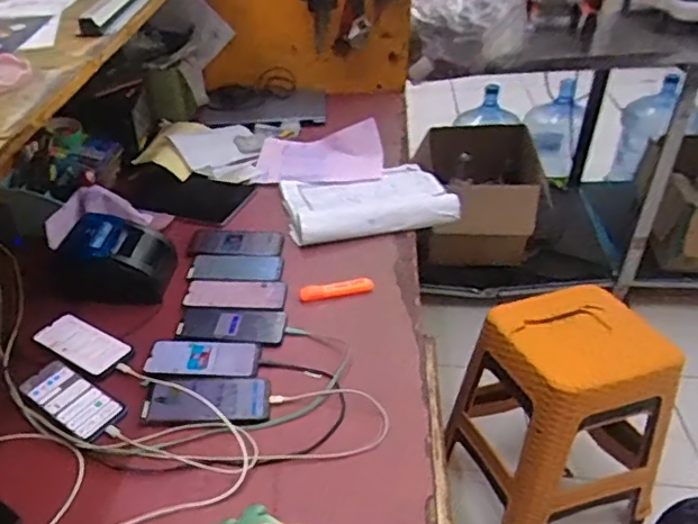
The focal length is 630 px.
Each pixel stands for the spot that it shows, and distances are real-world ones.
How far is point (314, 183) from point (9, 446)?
0.842 m

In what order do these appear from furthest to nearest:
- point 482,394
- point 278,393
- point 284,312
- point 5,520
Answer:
point 482,394 → point 284,312 → point 278,393 → point 5,520

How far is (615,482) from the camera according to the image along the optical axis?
1544 mm

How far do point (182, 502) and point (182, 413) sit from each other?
13.2 centimetres

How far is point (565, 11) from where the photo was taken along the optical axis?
262.3 centimetres

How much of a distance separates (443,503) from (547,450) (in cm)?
78.3

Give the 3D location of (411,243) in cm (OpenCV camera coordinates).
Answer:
(10.7, -3.0, 119.7)

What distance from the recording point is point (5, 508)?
0.665 m

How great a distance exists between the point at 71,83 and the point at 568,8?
2330 millimetres

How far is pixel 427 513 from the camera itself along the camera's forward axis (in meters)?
0.713

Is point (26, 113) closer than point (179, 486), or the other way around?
point (26, 113)

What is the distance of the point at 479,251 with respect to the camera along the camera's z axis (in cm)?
238.4

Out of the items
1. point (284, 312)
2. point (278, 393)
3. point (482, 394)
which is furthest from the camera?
point (482, 394)

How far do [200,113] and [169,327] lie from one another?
0.881 meters

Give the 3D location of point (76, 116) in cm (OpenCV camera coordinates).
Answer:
(-60.0, -32.3, 134.1)

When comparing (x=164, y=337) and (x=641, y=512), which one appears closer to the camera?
(x=164, y=337)

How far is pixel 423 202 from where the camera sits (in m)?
1.302

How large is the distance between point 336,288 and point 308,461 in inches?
14.34

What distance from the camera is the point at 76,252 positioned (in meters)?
1.078

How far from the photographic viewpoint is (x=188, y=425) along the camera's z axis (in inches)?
30.55

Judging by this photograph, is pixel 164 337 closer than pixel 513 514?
Yes

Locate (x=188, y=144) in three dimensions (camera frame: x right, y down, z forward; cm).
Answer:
(-38.0, -27.5, 146.6)

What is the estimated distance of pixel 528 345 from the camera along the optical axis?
1539 millimetres
